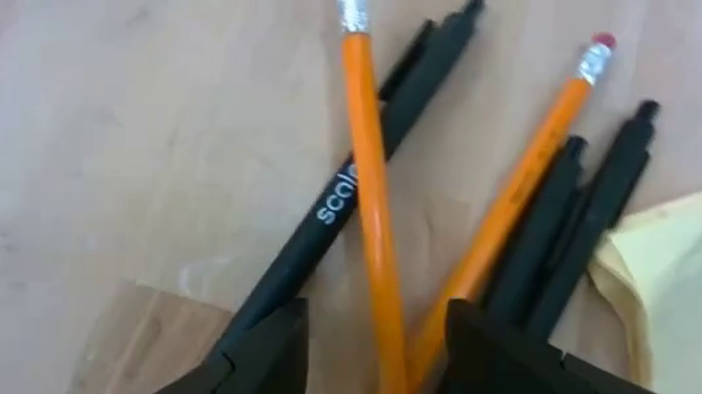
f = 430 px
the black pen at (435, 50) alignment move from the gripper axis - Right by 1.6 centimetres, up by 6.5 centimetres
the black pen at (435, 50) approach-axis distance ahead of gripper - 3.1 centimetres
